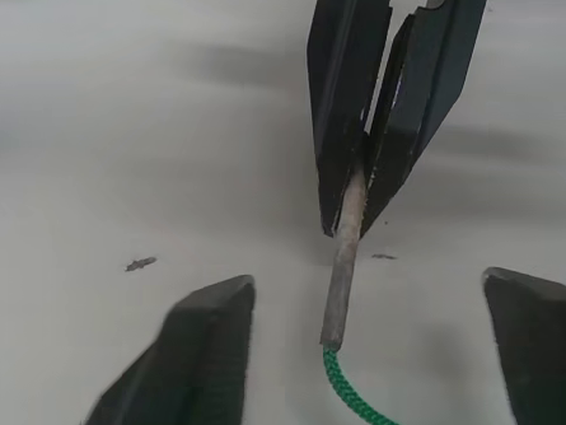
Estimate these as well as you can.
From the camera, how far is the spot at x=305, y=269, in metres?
0.126 metres
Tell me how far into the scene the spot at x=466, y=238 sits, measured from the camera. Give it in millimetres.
132 millimetres
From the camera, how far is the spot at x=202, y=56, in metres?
0.178 metres
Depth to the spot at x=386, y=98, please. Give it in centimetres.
10.9 centimetres
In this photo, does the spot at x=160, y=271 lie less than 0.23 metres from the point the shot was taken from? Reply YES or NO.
YES
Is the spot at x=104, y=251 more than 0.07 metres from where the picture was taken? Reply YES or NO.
YES
